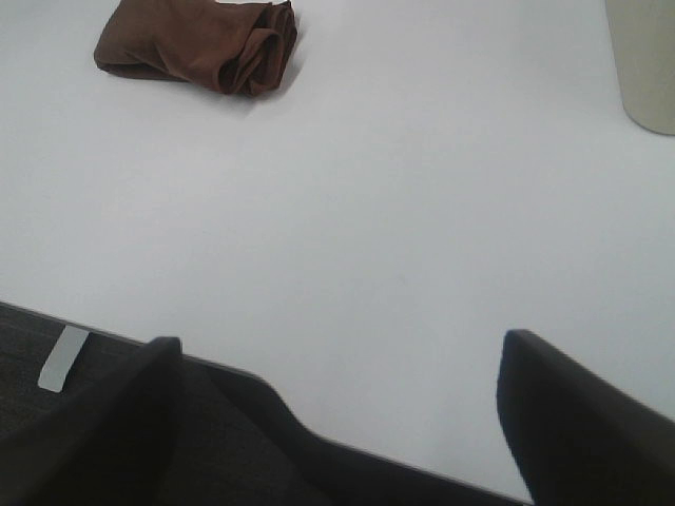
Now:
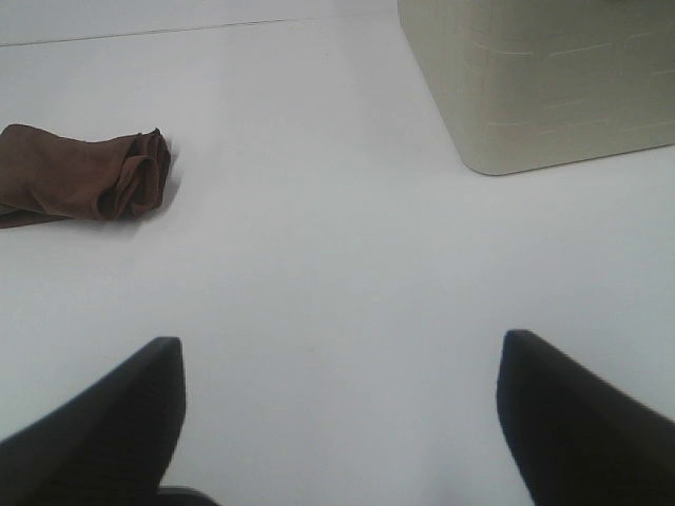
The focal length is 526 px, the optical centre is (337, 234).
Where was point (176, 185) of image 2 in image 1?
[297, 68]
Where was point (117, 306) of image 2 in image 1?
[220, 185]
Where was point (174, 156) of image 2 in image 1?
[301, 35]
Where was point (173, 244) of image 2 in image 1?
[284, 133]
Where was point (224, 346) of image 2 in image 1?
[315, 253]
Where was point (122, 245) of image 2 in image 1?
[235, 122]
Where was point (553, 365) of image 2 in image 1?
on the gripper
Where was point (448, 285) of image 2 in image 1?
[569, 249]
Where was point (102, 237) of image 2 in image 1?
[217, 110]
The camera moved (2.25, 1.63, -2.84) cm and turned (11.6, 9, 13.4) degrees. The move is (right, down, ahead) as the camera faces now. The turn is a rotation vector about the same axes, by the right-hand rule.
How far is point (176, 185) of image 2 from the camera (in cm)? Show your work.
Same point in image 1: (297, 68)
Lens distortion: small
With the camera's turn undone = (297, 68) rotated by (-11.6, -9, -13.4) degrees = (191, 199)
Shift in x = 191 - 176 = 15 px
Pixels from centre = 191 - 337 = -146 px
Depth = (focal length * move right - pixels from centre * move ahead) / shift = (526 * 2.25 - (-146) * (-2.84)) / 15 = (1183.5 - 414.64) / 15 = 768.86 / 15 = 51.3 cm
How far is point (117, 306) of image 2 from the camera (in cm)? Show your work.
Same point in image 1: (220, 185)
Lens distortion: small
With the camera's turn undone = (220, 185) rotated by (-11.6, -9, -13.4) degrees = (133, 332)
Shift in y = 332 - 306 = 26 px
Pixels from centre = 332 - 234 = 98 px
Depth = (focal length * move down - pixels from centre * move ahead) / shift = (526 * 1.63 - 98 * (-2.84)) / 26 = (857.38 - (-278.32)) / 26 = 1135.7 / 26 = 43.7 cm
